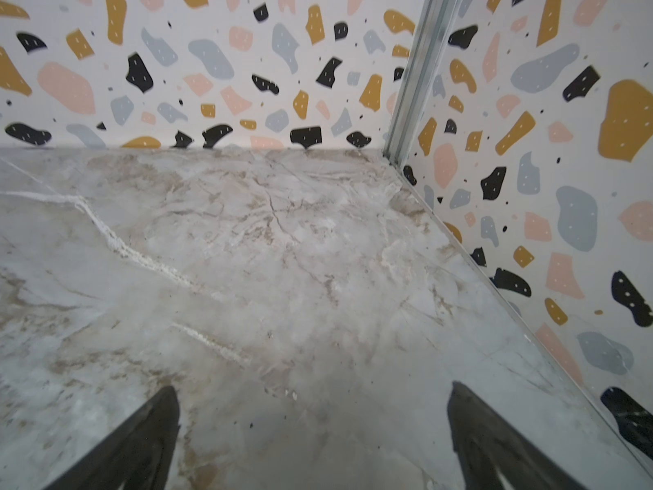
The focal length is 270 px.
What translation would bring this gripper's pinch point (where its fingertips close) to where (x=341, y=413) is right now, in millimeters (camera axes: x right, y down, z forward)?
(14, 55, 90)

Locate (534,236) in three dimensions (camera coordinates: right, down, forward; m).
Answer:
(0.234, -0.009, 0.320)

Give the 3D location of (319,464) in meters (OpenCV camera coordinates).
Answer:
(-0.005, 0.122, 0.164)

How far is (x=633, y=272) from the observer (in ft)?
0.809

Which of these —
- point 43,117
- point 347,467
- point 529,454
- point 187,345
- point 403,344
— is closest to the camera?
point 529,454

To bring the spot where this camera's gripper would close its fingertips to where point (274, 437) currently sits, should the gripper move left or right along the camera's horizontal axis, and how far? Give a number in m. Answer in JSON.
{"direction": "left", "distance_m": 0.029}

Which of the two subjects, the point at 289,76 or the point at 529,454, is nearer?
the point at 529,454

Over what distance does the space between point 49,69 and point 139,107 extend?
100mm

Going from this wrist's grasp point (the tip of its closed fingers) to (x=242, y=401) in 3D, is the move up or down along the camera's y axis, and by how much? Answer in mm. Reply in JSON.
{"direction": "down", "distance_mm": 47}

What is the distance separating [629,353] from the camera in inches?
9.92

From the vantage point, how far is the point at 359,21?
1.311 ft

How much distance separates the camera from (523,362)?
0.237 metres

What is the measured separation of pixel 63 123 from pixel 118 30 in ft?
0.491

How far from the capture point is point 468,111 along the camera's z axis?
1.284ft

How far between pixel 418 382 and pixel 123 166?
404 mm

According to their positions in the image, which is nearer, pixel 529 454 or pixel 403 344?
pixel 529 454

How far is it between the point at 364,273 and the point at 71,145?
46.0cm

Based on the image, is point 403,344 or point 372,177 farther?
point 372,177

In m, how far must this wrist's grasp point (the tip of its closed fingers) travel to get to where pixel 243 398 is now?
0.110

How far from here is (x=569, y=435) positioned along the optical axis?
201 millimetres

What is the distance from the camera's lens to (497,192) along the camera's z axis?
14.16 inches

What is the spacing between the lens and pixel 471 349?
0.238 metres

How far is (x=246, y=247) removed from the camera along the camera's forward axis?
27.8 cm

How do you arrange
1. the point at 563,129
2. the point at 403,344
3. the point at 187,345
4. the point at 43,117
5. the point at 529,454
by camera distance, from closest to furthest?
the point at 529,454 → the point at 187,345 → the point at 403,344 → the point at 563,129 → the point at 43,117

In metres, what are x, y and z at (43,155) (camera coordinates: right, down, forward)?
(-0.363, -0.107, 0.334)

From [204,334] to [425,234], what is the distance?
10.29 inches
